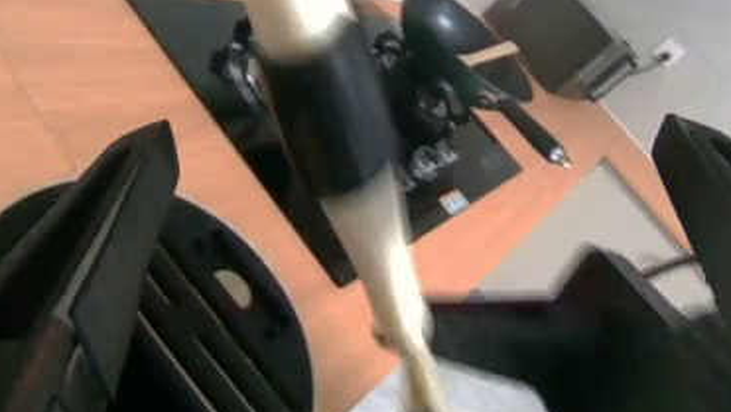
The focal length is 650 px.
> Point (613,133): less than 7 ft from camera? Return a boolean.
True
> Given point (448,16) and point (684,89), return the one farther from the camera.
Point (684,89)
> What distance separates point (613,81) from the camera?
5.6 ft
> Estimate the camera's range to point (653,233).
4.9 ft
> Which lies at a shorter distance from the camera: point (446,109) or point (580,332)?
Point (580,332)
> How far is it from point (653,233) over to point (448,16)?
2.6 ft
> In the actual world, point (613,133) is how far from point (446,109)?
3.1 ft
